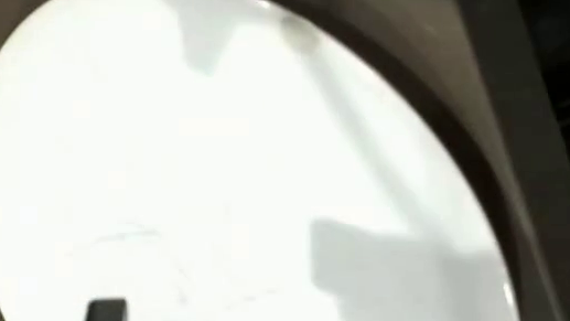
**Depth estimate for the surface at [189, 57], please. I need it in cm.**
22.5 cm

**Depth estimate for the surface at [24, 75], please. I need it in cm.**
26.1 cm

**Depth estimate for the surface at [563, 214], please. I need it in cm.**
22.5 cm

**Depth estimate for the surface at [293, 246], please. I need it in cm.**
23.4 cm

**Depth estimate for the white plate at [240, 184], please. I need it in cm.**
23.5 cm

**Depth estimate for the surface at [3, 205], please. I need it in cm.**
29.3 cm

